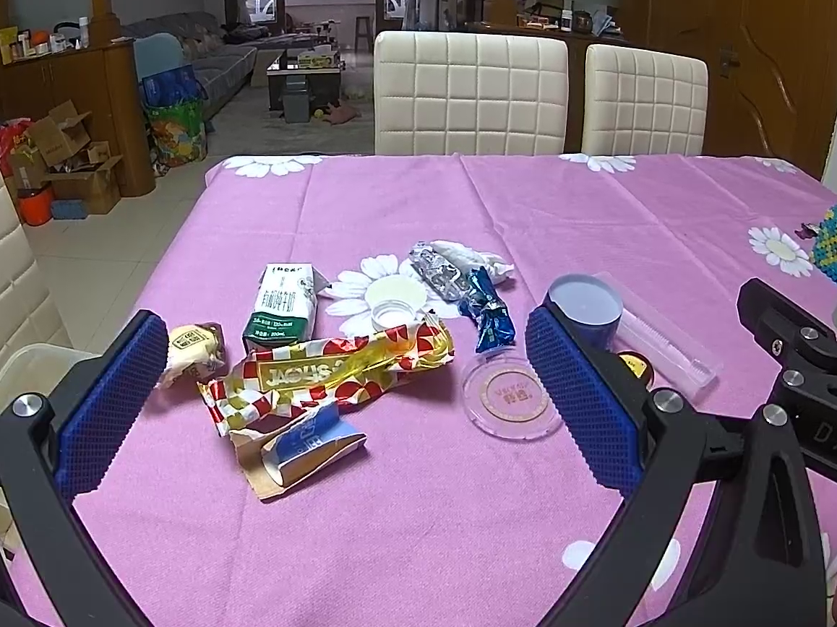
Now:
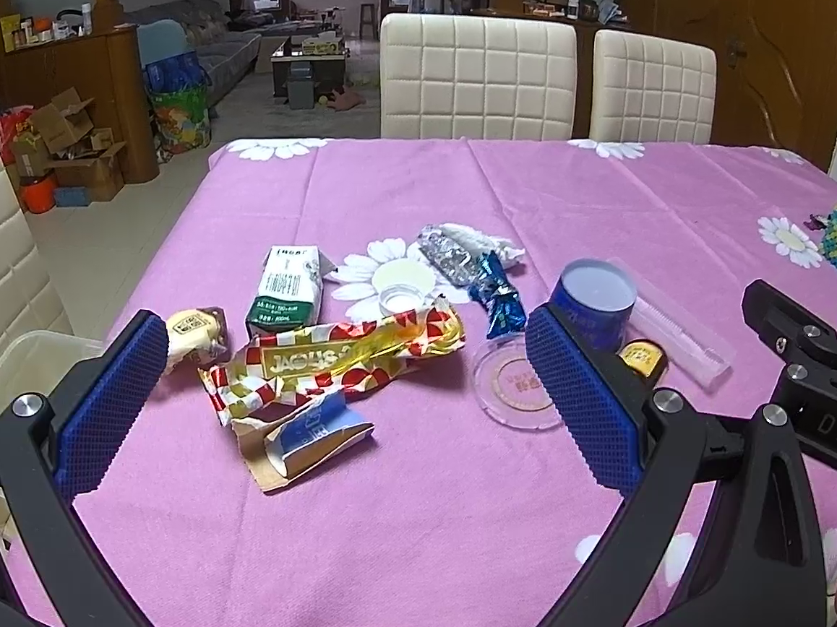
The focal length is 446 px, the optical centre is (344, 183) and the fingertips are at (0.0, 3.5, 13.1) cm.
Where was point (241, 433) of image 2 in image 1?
[239, 444]
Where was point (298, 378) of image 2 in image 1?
[293, 391]
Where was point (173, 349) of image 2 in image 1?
[173, 363]
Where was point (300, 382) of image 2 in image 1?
[295, 395]
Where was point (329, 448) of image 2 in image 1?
[324, 457]
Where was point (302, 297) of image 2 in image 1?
[297, 313]
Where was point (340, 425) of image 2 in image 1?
[334, 436]
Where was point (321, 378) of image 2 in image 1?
[315, 390]
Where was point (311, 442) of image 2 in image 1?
[305, 452]
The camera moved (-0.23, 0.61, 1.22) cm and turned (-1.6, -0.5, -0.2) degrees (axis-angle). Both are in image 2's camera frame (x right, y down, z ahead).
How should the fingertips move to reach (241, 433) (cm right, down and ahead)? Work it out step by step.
In image 1: (239, 444)
Lens distortion: too large to triangulate
Depth by eye ≈ 22.7 cm
Right of the camera ≈ -6.1 cm
Down from the camera ≈ 14.7 cm
Offset = (right, down, depth) − fingertips = (-6.1, 14.7, 22.7) − (0.0, 3.5, 13.1) = (-6.1, 11.2, 9.6) cm
Is that point where the fingertips would close? no
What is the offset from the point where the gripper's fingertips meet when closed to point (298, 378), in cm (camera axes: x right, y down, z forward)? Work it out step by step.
In image 1: (293, 391)
Lens distortion: too large to triangulate
Depth by eye ≈ 29.4 cm
Right of the camera ≈ -3.3 cm
Down from the camera ≈ 13.8 cm
Offset = (right, down, depth) − fingertips = (-3.3, 13.8, 29.4) − (0.0, 3.5, 13.1) = (-3.3, 10.3, 16.3) cm
Is that point where the fingertips would close? no
